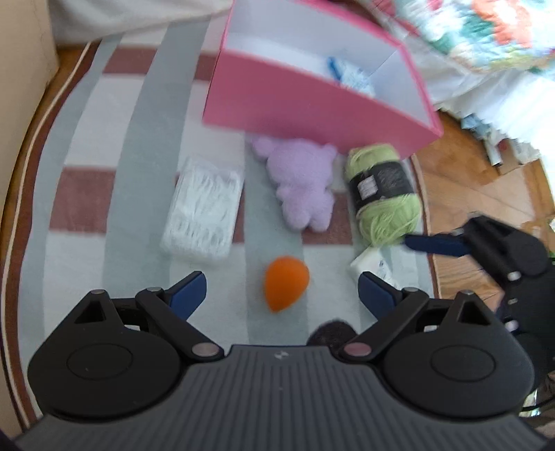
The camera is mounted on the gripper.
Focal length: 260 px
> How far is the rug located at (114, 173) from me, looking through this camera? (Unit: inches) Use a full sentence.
The rug located at (114, 173) is at a depth of 9 in.
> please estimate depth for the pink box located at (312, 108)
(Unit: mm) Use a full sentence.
The depth of the pink box located at (312, 108) is 249 mm.
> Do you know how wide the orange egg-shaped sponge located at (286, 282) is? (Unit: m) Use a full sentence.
The real-world width of the orange egg-shaped sponge located at (286, 282) is close to 0.04 m.
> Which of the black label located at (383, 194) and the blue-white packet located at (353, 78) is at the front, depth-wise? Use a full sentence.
When the black label located at (383, 194) and the blue-white packet located at (353, 78) are compared by distance to the camera, the closer is the black label.
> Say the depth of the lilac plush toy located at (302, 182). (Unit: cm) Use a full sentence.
The lilac plush toy located at (302, 182) sits 26 cm from the camera.
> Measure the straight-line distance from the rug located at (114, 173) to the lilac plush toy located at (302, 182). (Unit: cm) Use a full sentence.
distance from the rug located at (114, 173) to the lilac plush toy located at (302, 182) is roughly 19 cm
